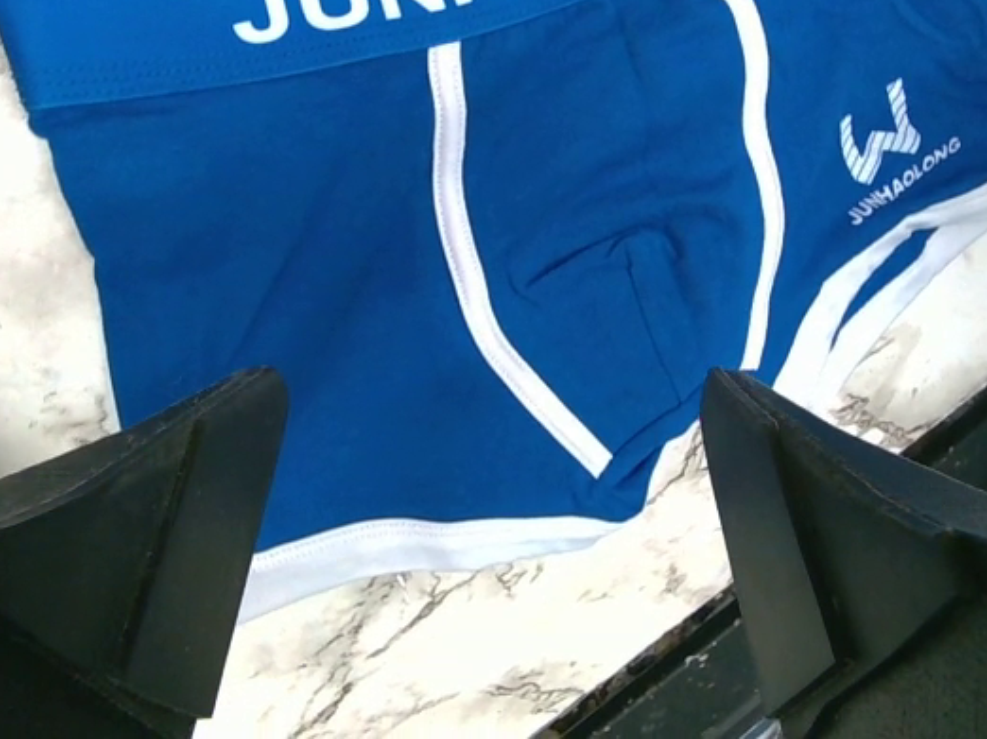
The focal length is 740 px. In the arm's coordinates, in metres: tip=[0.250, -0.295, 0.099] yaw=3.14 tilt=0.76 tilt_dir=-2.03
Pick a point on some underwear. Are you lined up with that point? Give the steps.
Underwear: at (528, 135)
Going straight down, the gripper lands at: (398, 307)
Gap right in the picture ≈ 0.041 m
Gap up in the picture ≈ 0.050 m
Picture right, in the arm's axes = (cos(yaw), sin(yaw)) = (cos(3.14), sin(3.14)) = (-1.000, 0.002)
Picture up, in the arm's axes = (-sin(yaw), cos(yaw)) = (-0.002, -1.000)
Move = gap right · picture right + gap up · picture up = 0.041 · (-1.000, 0.002) + 0.050 · (-0.002, -1.000) = (-0.041, -0.050) m
New position = tip + move = (0.250, -0.295) + (-0.041, -0.050) = (0.209, -0.345) m
Length of the move = √((-0.041)² + (-0.050)²) = 0.065 m
Lined up (within 0.02 m)? 0.065 ≥ 0.02, so no
